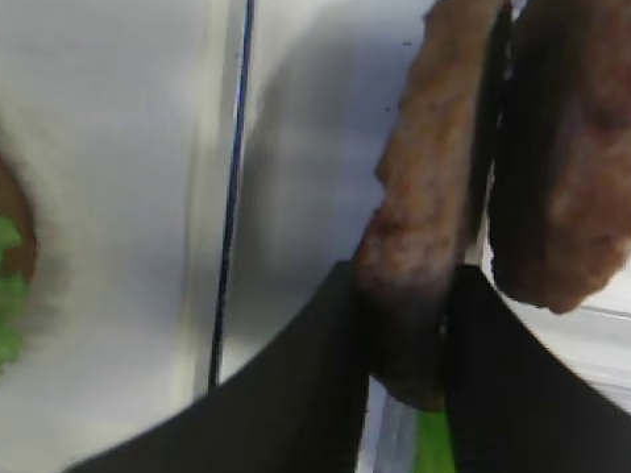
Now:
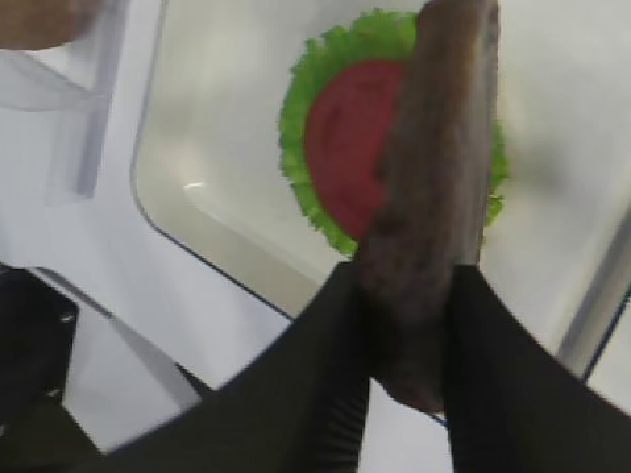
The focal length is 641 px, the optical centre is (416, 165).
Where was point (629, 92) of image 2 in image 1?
[157, 88]
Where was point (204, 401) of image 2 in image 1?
on the gripper
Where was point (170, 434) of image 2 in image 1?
on the gripper
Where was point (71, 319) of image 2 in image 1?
out of view
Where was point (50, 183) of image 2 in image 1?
out of view
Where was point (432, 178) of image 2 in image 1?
moved
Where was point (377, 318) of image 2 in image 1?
on the gripper
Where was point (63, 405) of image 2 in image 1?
out of view
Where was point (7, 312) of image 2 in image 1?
out of view
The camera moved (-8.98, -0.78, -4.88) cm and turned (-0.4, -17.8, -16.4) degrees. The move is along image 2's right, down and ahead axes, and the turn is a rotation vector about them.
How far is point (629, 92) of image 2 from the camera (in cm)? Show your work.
In image 1: (157, 88)
Lens distortion: small
Without the rotation = (157, 88) rotated by (0.4, 17.8, 16.4) degrees = (396, 50)
Parallax in x = 396 − 629 = -233 px
Pixels from centre = 396 − 416 = -20 px
Depth = (focal length × move right − pixels from centre × move ahead) ÷ parallax = (641 × (-8.98) − (-20) × (-4.88)) ÷ (-233) = (-5756.18 − 97.6) ÷ (-233) = -5853.78 ÷ (-233) = 25.1 cm
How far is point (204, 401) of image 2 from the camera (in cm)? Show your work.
In image 1: it moves with the camera, so can't triangulate
Depth by eye ≈ 7.2 cm
